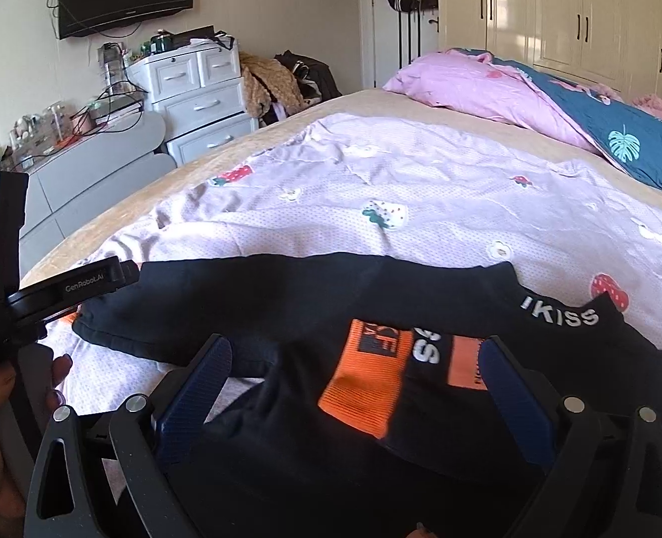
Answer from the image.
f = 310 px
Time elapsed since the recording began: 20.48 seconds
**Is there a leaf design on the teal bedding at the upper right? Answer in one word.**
Yes

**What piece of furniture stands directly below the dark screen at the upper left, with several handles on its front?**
A white chest of drawers

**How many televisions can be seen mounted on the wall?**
There is one television on the wall.

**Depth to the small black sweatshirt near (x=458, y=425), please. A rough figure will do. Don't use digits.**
eighteen centimetres

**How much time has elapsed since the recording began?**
20.48 seconds have elapsed since the recording began.

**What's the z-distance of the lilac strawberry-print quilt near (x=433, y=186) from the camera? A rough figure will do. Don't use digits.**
forty-two centimetres

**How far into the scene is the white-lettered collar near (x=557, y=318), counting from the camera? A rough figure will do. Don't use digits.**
twenty-three centimetres

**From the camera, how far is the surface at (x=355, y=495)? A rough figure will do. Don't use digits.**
fifteen centimetres

